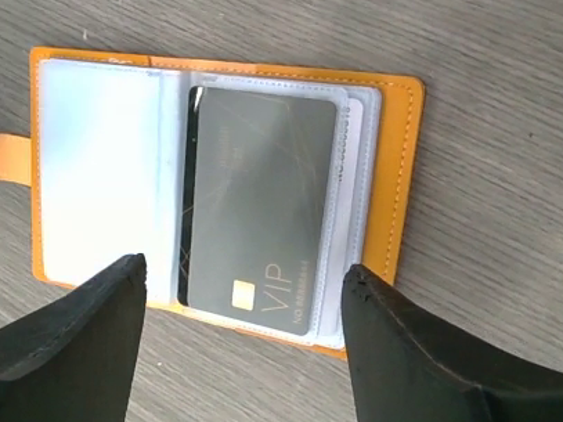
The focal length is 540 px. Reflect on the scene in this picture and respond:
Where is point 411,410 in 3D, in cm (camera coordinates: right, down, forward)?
(2.0, 3.2, 8.7)

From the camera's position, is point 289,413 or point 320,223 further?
point 289,413

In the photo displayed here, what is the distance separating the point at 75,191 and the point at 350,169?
0.377 ft

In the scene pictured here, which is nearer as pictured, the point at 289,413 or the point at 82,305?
the point at 82,305

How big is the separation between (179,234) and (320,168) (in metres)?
0.062

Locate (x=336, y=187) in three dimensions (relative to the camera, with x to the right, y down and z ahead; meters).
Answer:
(0.018, -0.008, 0.184)

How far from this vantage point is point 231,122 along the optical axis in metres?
0.191

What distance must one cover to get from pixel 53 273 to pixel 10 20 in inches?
4.36

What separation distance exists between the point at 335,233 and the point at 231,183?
0.135 ft

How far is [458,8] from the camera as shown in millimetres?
171

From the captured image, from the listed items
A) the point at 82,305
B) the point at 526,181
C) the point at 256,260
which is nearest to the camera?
the point at 82,305

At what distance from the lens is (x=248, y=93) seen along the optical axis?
7.35 inches

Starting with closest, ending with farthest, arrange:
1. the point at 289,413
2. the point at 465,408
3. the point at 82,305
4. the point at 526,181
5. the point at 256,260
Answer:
the point at 465,408 → the point at 82,305 → the point at 526,181 → the point at 256,260 → the point at 289,413

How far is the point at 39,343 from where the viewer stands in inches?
3.36

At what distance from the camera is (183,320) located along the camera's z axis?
22.9cm

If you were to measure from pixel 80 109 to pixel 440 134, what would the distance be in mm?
136

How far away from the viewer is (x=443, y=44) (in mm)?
175

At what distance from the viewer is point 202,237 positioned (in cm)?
20.4

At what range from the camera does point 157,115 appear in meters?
0.202

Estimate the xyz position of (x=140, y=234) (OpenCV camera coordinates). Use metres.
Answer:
(-0.056, 0.009, 0.214)

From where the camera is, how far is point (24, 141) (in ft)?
0.763

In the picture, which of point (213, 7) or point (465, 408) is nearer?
point (465, 408)
